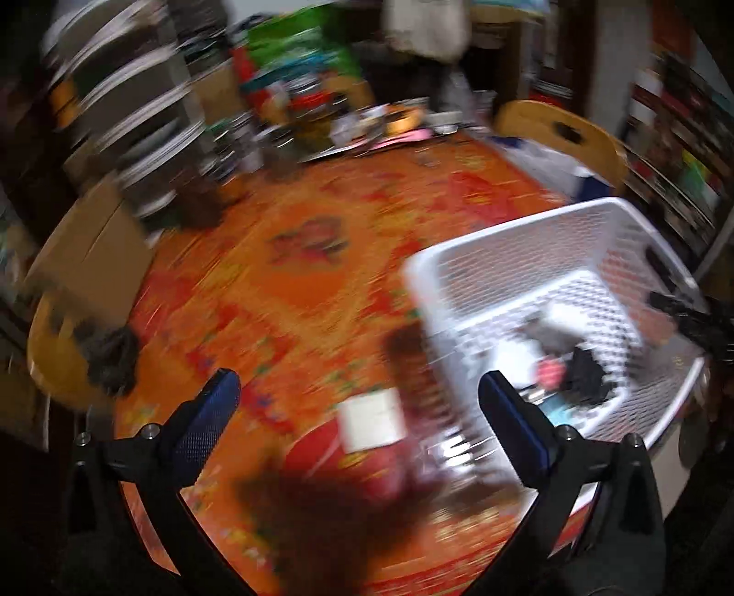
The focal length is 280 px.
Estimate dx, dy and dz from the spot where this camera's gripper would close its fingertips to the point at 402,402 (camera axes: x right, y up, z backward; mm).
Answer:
(42, -76, -126)

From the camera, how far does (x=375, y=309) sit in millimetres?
327

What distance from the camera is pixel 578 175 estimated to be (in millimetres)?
466

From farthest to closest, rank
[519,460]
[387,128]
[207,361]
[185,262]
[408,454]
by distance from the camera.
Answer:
[387,128], [185,262], [207,361], [408,454], [519,460]

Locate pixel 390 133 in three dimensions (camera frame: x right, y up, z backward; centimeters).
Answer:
(6.8, 34.4, -55.3)

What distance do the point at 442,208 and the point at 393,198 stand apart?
8.3cm

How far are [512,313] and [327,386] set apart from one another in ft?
0.707

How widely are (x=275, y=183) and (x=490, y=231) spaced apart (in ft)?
1.539

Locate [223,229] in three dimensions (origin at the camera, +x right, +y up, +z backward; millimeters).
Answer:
(-252, 111, -472)

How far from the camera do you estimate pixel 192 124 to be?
46.0cm

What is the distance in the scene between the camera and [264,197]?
1.684ft

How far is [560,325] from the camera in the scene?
0.207 meters

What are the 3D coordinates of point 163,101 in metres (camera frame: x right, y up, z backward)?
(-0.377, 0.360, -0.350)

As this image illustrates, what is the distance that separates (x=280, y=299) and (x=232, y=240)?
0.177 m

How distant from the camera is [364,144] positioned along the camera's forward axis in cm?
54.0

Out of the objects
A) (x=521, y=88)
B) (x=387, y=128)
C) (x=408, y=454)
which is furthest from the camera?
(x=521, y=88)

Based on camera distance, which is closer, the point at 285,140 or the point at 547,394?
the point at 547,394

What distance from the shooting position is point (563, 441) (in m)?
0.058

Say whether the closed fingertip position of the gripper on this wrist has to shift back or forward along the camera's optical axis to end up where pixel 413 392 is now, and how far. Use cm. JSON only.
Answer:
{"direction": "forward", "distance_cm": 13.1}

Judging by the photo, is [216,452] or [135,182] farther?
[135,182]

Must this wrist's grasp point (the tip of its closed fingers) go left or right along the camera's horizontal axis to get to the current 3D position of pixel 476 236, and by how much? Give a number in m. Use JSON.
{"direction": "right", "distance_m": 0.091}

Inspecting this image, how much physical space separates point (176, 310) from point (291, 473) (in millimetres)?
297

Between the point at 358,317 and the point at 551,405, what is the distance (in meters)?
0.227

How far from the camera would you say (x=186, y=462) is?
61 mm

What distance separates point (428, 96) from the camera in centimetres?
60.4

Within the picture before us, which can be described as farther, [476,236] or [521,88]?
[521,88]

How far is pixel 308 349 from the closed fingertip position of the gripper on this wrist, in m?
0.187
